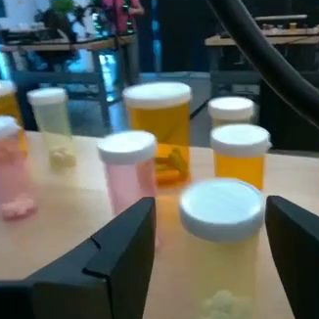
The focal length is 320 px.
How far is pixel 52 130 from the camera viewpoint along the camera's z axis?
26.8 cm

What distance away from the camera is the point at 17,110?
293mm

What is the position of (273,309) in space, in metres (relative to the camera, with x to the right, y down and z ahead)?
(0.047, 0.062, 0.127)

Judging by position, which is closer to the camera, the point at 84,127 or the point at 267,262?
the point at 267,262

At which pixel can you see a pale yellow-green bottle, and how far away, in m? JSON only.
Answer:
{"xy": [218, 220], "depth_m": 0.098}

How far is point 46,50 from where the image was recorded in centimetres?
324.0

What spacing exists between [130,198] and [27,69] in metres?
3.595

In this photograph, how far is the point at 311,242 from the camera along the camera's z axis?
74mm

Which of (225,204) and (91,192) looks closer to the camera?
(225,204)

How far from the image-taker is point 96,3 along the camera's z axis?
3158 millimetres

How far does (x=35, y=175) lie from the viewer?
0.270m

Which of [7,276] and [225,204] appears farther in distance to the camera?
[7,276]

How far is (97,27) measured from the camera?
321.6 cm

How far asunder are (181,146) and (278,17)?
2.839m

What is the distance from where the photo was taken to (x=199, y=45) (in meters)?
3.617

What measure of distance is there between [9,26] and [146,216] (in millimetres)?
3780

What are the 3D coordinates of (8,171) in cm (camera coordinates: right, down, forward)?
(-9.1, 0.8, 20.2)
